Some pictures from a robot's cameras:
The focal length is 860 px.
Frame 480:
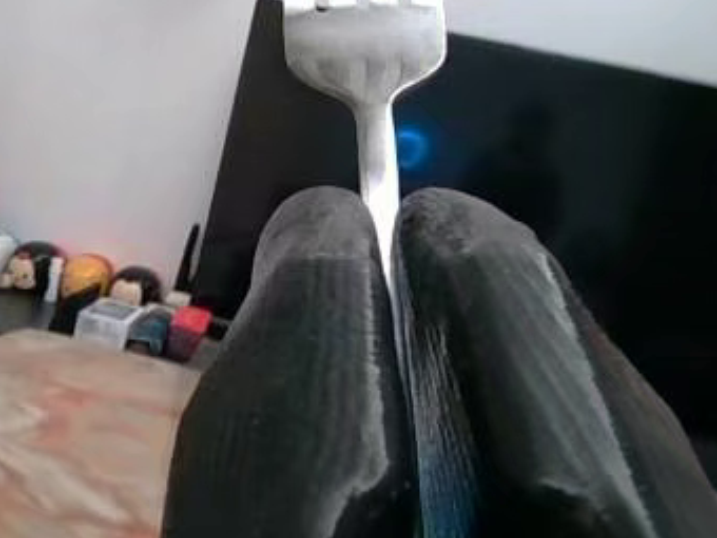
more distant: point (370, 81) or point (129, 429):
point (129, 429)
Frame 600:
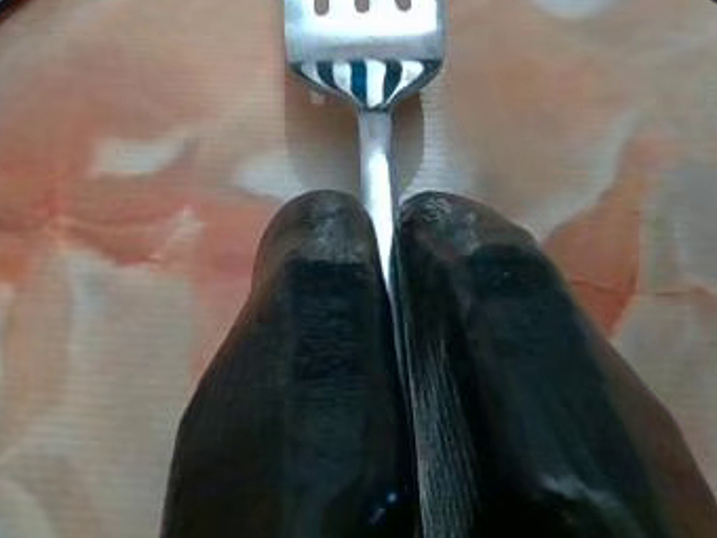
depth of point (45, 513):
3.7 in
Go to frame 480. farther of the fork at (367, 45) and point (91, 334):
point (91, 334)
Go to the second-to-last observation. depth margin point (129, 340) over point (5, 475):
34.6 in
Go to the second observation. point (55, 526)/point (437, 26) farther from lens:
point (437, 26)
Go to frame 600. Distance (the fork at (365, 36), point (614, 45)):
1.6 in
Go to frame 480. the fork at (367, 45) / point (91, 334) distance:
52.5 in
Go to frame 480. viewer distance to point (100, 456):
21.8 in
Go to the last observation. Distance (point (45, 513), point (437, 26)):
3.1 in
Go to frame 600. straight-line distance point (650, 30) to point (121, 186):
3.3 in
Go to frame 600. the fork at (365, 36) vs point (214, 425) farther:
the fork at (365, 36)
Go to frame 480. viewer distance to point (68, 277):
65.4 in
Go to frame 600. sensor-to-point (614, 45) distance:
5.2 in
